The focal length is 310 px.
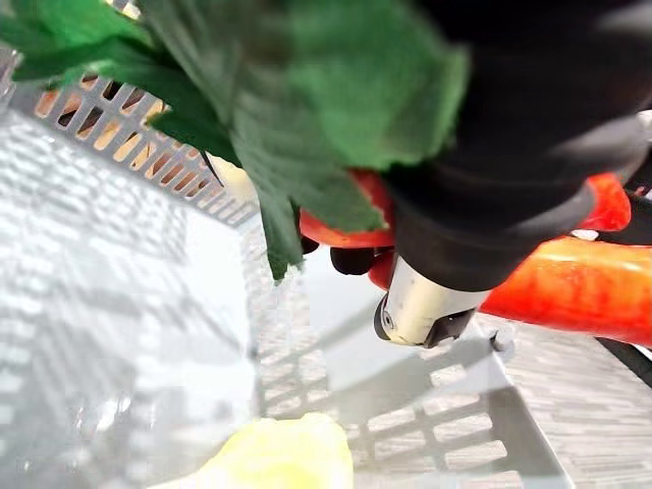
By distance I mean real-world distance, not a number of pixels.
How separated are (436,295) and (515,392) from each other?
131 millimetres

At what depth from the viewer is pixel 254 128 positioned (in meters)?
0.058

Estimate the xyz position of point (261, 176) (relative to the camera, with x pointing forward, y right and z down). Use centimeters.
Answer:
(7.5, -1.8, -1.9)

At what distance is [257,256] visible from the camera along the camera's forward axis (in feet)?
1.059

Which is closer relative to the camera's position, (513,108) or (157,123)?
(513,108)

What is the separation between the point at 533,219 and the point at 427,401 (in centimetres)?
16.4

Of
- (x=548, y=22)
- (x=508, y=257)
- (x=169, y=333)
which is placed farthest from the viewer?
(x=169, y=333)

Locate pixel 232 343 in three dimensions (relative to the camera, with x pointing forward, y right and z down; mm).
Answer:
(272, -91, 80)

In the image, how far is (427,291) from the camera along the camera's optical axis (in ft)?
0.237

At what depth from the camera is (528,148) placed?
1.65 inches

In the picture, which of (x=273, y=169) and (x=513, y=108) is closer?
(x=513, y=108)

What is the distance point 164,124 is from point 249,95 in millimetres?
44

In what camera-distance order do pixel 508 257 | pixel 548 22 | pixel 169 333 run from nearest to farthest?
pixel 548 22
pixel 508 257
pixel 169 333

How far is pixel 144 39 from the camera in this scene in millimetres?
62

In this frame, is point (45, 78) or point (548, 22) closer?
point (548, 22)

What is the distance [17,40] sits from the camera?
69 mm

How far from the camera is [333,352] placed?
0.237 metres

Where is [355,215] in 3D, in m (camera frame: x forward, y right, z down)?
(0.066, 0.004, -0.008)

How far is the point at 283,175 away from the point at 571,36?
5.2 cm

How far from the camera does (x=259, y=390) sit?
0.256 m

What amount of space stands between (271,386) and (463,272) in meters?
0.232

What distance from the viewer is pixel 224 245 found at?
327 millimetres

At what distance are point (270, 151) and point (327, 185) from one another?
14 mm
